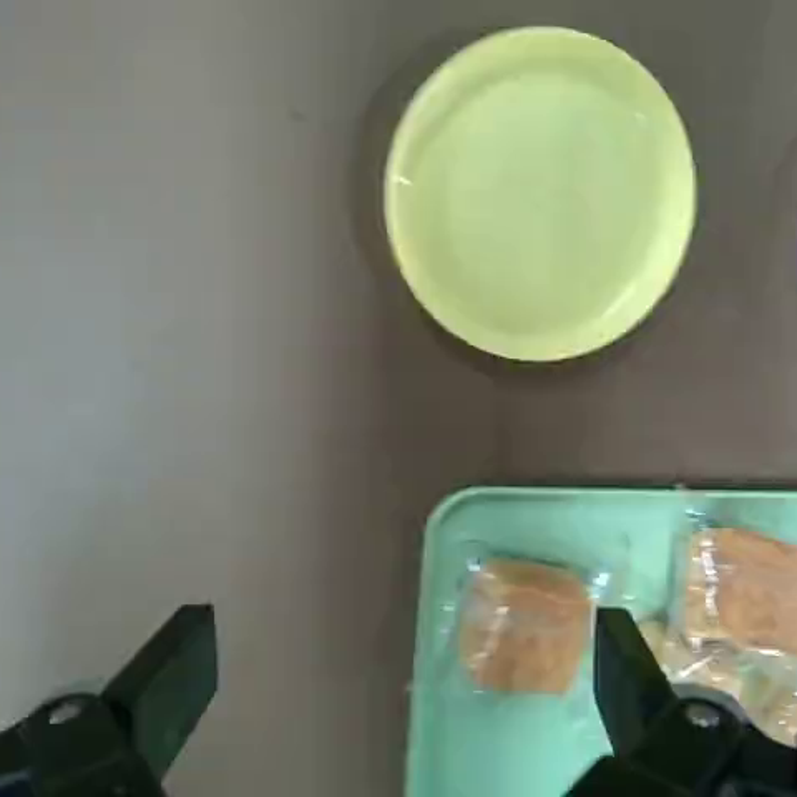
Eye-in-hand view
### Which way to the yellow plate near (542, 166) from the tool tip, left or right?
right

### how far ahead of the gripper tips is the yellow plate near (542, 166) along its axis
0.25 m

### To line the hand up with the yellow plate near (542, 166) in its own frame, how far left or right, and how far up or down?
0.06 m to the right, then 0.16 m up

